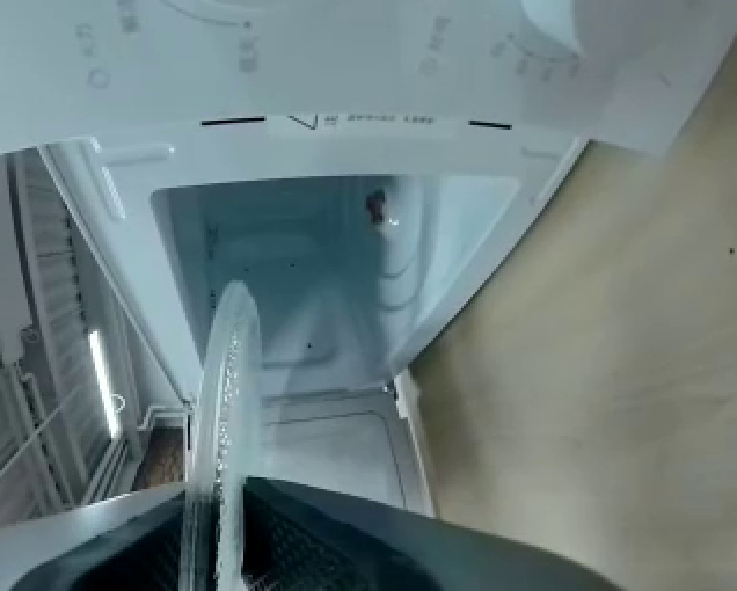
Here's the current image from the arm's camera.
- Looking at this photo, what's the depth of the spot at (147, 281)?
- Around 15.0 cm.
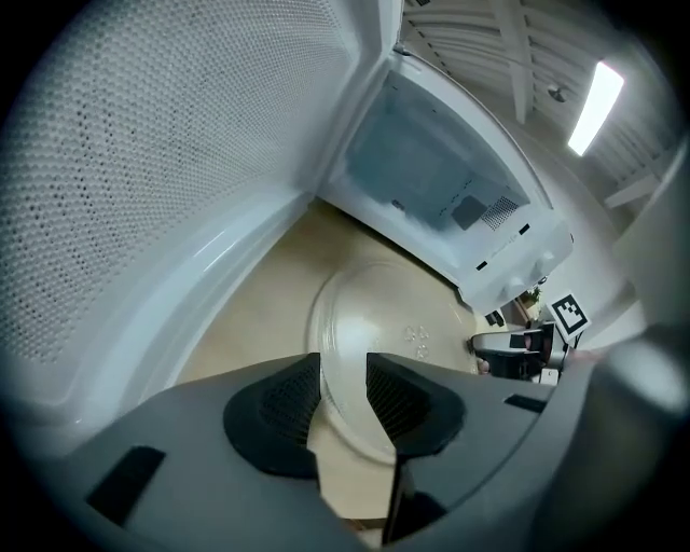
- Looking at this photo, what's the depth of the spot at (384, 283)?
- Around 22.0 cm.
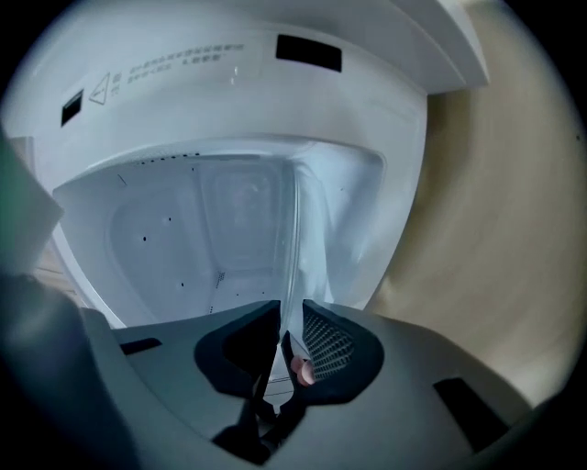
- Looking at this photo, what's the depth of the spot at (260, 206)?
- Around 30.5 cm.
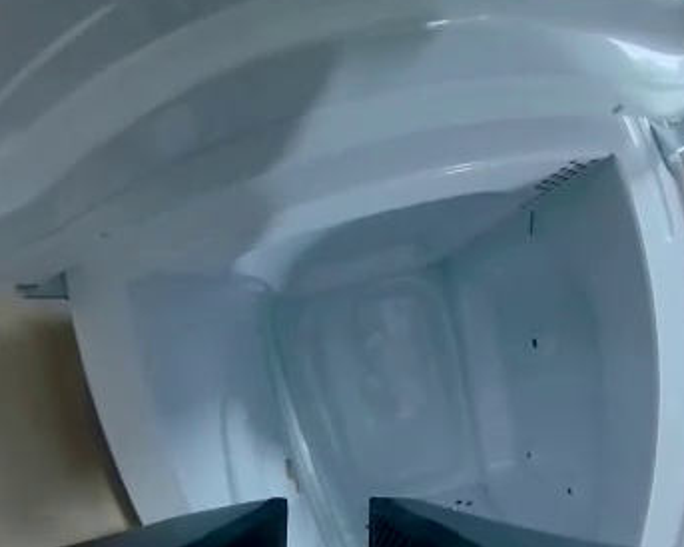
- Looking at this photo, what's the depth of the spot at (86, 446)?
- Around 8.9 cm.
